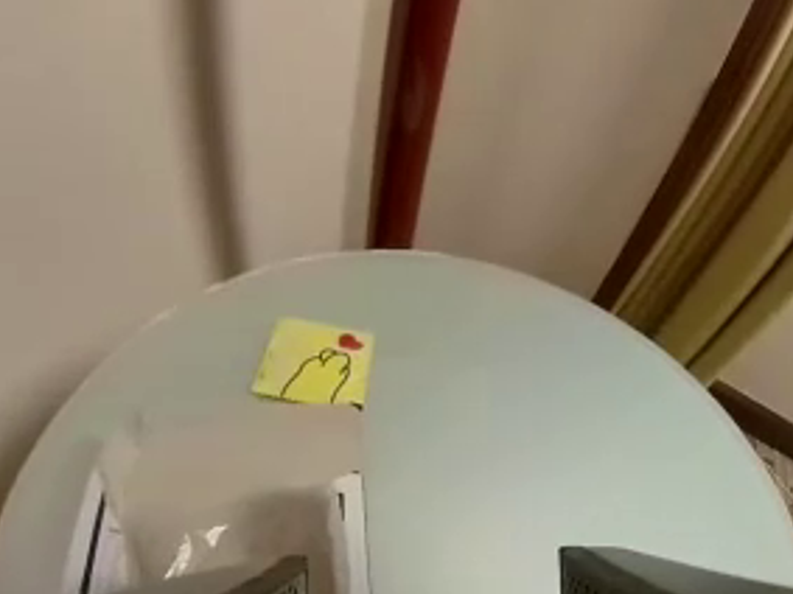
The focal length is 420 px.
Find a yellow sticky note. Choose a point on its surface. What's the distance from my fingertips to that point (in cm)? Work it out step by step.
Where the fingertips would meet: pixel (459, 541), depth ≈ 11.0 cm
Yellow sticky note: pixel (312, 368), depth ≈ 25.5 cm
Forward = object depth - fingertip depth = 25.5 - 11.0 = 14.5 cm
Right of the fingertips ≈ -8.1 cm
Down from the fingertips ≈ -4.1 cm
Distance = √(forward² + right² + down²) = √(14.5² + (-8.1)² + (-4.1)²) = 17.1 cm
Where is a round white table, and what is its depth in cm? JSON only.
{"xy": [528, 449], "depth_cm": 25.4}
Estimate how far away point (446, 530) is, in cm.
20.6
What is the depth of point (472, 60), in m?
0.623
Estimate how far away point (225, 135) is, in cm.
53.5
